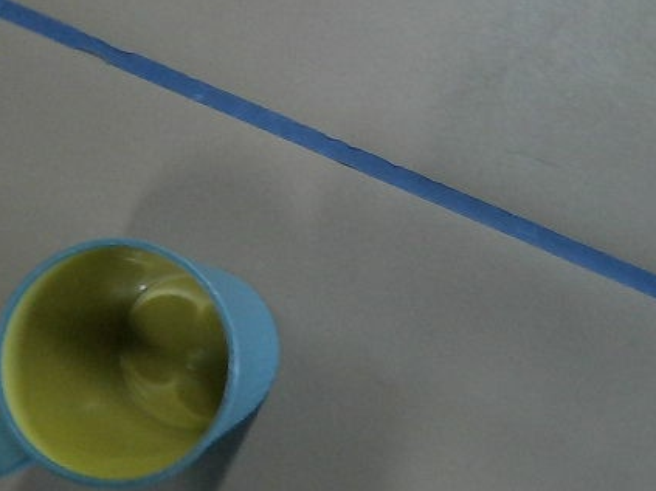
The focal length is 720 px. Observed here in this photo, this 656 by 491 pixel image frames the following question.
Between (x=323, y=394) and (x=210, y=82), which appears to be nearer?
(x=323, y=394)

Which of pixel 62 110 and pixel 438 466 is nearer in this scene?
pixel 438 466

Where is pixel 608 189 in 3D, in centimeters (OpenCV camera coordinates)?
(13.1, -2.6, 32.7)

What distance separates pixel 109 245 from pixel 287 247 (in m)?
0.093

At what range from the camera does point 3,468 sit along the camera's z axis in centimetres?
25.9

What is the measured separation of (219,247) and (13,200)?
0.101 meters

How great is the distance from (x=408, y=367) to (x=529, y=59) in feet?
0.514

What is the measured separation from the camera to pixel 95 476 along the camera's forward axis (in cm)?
24.4

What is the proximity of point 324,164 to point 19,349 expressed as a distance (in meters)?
0.154

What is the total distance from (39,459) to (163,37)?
0.671ft

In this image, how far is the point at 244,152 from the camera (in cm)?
34.5

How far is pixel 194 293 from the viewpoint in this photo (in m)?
0.338

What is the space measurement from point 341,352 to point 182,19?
17.7cm

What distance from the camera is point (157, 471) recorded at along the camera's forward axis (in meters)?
0.241

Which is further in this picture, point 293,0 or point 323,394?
point 293,0

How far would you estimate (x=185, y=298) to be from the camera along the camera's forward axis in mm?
337

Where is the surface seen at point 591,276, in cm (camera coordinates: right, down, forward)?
(12.2, 1.4, 32.3)

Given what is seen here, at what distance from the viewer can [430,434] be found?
0.322 m

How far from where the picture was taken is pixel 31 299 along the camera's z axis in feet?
0.839

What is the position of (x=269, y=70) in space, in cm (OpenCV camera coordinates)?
(-2.8, -8.3, 34.9)

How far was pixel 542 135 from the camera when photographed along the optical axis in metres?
0.333
